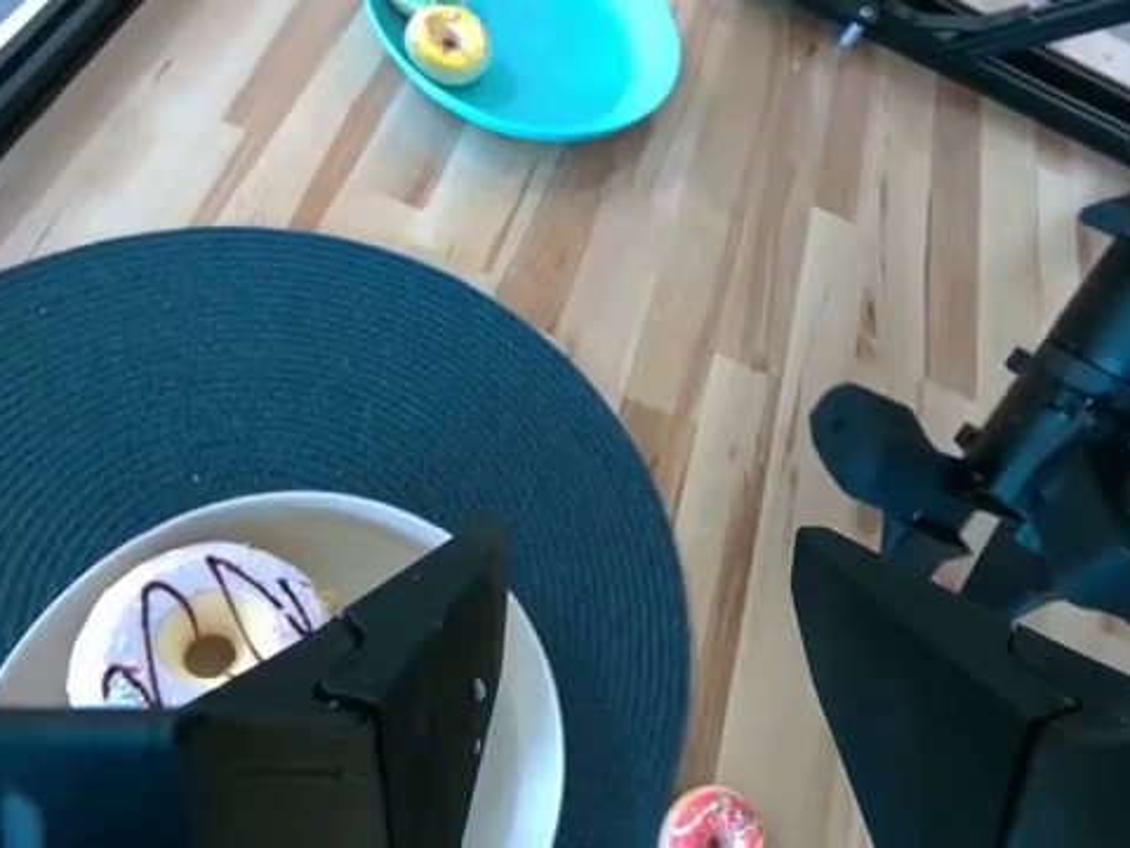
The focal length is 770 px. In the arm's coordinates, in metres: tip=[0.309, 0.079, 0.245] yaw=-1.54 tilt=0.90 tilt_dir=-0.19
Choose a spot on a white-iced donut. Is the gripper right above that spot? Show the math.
White-iced donut: pixel (205, 641)
Where the gripper would land: (468, 761)
Error right in the picture ≈ -0.102 m
Error up in the picture ≈ 0.033 m
Picture right, in the arm's axes = (cos(yaw), sin(yaw)) = (cos(-1.54), sin(-1.54)) = (0.031, -1.000)
Picture up, in the arm's axes = (-sin(yaw), cos(yaw)) = (1.000, 0.031)
Move = error right * picture right + error up * picture up = -0.102 * (0.031, -1.000) + 0.033 * (1.000, 0.031) = (0.030, 0.103) m
Target = tip + move = (0.309, 0.079) + (0.030, 0.103) = (0.339, 0.182) m
Distance to move = sqrt(0.030^2 + 0.103^2) = 0.107 m
Lined up (within 0.02 m)? 0.107 >= 0.02, so no
